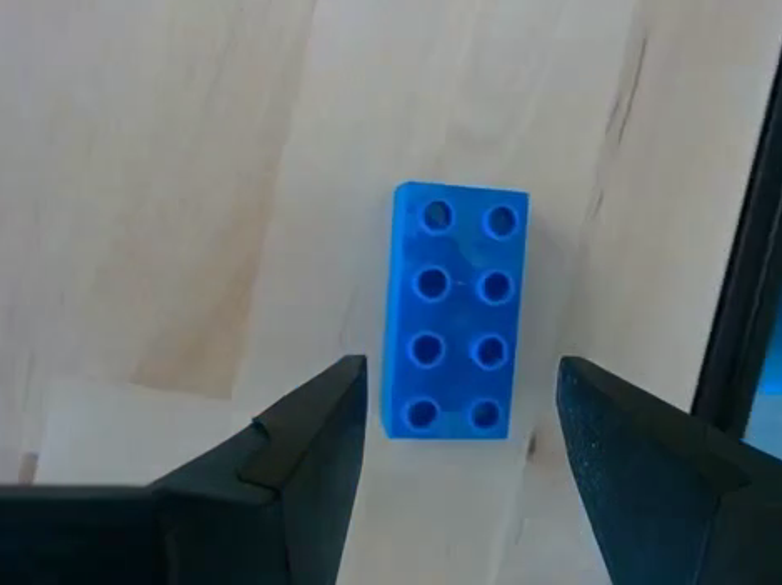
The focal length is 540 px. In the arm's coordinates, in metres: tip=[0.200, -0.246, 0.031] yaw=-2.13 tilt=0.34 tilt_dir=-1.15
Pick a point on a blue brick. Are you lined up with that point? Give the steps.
Blue brick: at (457, 310)
Where the gripper would land: (444, 361)
Gap right in the picture: about 0.004 m
Gap up in the picture: about 0.013 m
Picture right, in the arm's axes = (cos(yaw), sin(yaw)) = (cos(-2.13), sin(-2.13)) = (-0.531, -0.848)
Picture up, in the arm's axes = (-sin(yaw), cos(yaw)) = (0.848, -0.531)
Move = gap right * picture right + gap up * picture up = 0.004 * (-0.531, -0.848) + 0.013 * (0.848, -0.531) = (0.009, -0.010) m
Target = tip + move = (0.200, -0.246) + (0.009, -0.010) = (0.209, -0.256) m
Distance to move = sqrt(0.009^2 + (-0.010)^2) = 0.013 m
Lined up (within 0.02 m)? 0.013 < 0.02, so yes
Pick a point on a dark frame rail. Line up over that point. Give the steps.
Dark frame rail: at (761, 235)
Where the gripper would land: (444, 361)
Gap right in the picture: about 0.109 m
Gap up in the picture: about 0.033 m
Picture right, in the arm's axes = (cos(yaw), sin(yaw)) = (cos(-2.13), sin(-2.13)) = (-0.531, -0.848)
Picture up, in the arm's axes = (-sin(yaw), cos(yaw)) = (0.848, -0.531)
Move = gap right * picture right + gap up * picture up = 0.109 * (-0.531, -0.848) + 0.033 * (0.848, -0.531) = (-0.030, -0.110) m
Target = tip + move = (0.200, -0.246) + (-0.030, -0.110) = (0.170, -0.356) m
Distance to move = sqrt((-0.030)^2 + (-0.110)^2) = 0.114 m
Lined up to begin with (within 0.02 m)? 0.114 >= 0.02, so no
